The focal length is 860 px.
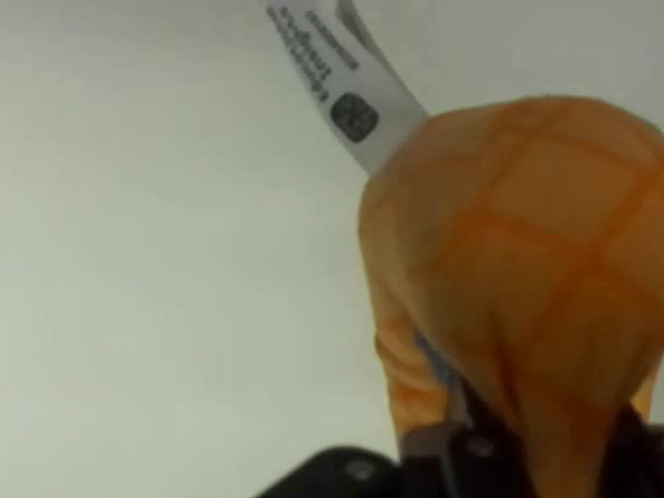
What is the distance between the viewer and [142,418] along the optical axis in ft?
1.039

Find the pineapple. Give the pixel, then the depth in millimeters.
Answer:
(549, 217), 135 millimeters

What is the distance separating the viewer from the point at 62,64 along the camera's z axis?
28.3 centimetres

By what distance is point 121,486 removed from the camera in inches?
12.74

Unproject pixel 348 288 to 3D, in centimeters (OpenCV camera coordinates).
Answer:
(0.6, 1.5, 31.0)

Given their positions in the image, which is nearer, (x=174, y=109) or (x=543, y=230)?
(x=543, y=230)

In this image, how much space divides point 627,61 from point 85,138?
0.185 m

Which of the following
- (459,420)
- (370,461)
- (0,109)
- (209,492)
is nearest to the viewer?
(370,461)

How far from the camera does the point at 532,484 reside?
0.118 meters

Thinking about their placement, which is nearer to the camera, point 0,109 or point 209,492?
point 0,109

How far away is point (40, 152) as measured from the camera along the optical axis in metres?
0.290

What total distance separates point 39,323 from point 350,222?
4.55 inches

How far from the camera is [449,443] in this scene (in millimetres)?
128

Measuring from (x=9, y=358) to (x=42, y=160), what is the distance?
0.073 m

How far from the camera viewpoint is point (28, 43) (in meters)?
0.281

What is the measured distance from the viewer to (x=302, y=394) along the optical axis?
0.319 meters

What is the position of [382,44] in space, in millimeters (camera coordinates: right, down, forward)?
(17, -68, 289)
